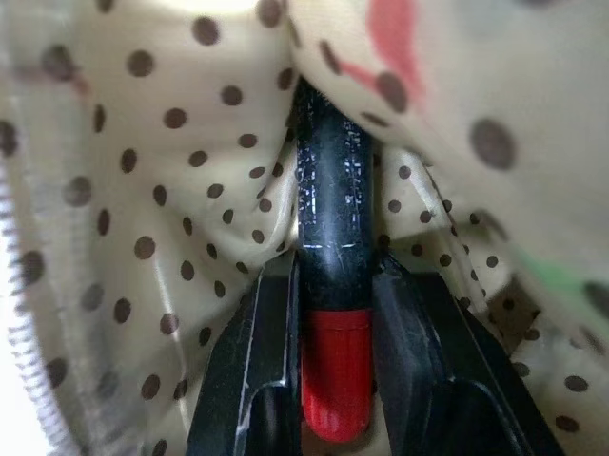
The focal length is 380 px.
(1) How much distance lies between the spot at (359, 199) and the red marker located at (335, 371), point to point? Answer in millimetres.
Solution: 43 millimetres
(2) How much distance lies between the spot at (394, 304) and the spot at (249, 161), point to point? Answer in millimetres.
Solution: 46 millimetres
(3) How much distance lies between the spot at (220, 190) and the spot at (136, 60), point to point? Answer in millimetres.
Solution: 34 millimetres
